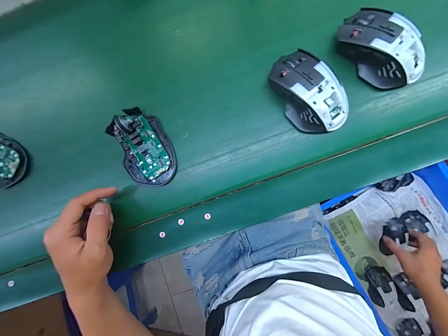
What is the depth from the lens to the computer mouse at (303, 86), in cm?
24.8
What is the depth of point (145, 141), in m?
0.248
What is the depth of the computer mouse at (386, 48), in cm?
24.4
